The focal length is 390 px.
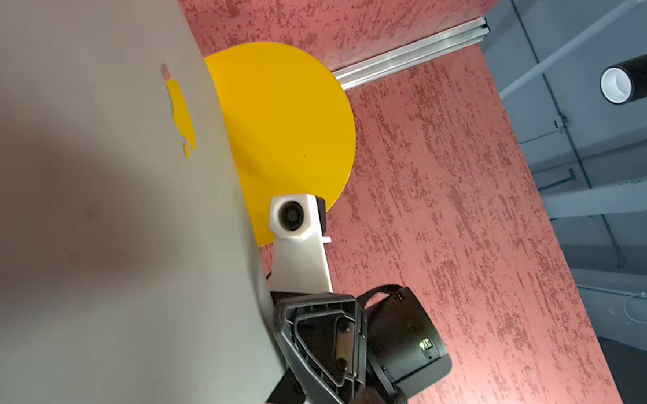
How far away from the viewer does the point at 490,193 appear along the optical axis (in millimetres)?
859

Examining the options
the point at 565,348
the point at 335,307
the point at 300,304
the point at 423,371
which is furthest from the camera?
the point at 565,348

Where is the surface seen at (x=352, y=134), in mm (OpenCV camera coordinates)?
(26, -65, 411)

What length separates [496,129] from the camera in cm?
87.2

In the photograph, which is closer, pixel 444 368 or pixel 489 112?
pixel 444 368

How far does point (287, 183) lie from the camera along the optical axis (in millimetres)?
400

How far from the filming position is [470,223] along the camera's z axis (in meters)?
0.852

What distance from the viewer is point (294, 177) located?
401 millimetres

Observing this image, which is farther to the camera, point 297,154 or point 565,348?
point 565,348

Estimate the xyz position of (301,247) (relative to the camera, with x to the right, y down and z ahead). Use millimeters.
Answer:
(-19, 32, 304)

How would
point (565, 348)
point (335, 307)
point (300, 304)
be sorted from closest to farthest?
point (300, 304), point (335, 307), point (565, 348)

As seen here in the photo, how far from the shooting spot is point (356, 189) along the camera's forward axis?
2.762 ft

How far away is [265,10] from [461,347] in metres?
0.688

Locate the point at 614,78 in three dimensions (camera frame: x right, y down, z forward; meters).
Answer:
(1.274, -0.525, 2.015)

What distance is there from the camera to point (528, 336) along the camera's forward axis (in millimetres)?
842

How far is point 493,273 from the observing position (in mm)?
847

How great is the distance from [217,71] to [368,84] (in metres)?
0.511

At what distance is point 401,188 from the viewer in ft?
2.784

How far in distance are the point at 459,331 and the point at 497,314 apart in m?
0.079

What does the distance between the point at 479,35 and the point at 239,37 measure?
1.794 ft

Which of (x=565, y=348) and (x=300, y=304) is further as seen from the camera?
(x=565, y=348)

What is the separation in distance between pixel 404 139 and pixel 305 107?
1.588 feet

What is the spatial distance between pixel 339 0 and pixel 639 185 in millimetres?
2675
